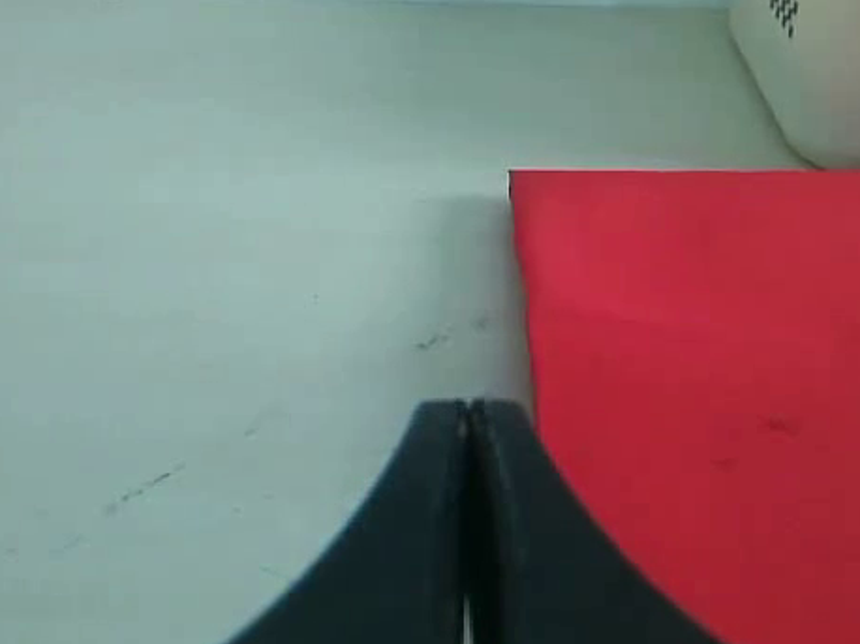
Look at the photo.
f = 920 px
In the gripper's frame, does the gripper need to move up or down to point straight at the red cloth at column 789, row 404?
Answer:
down
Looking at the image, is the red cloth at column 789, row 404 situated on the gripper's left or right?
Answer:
right
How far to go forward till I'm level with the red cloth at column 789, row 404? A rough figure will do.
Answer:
20 centimetres
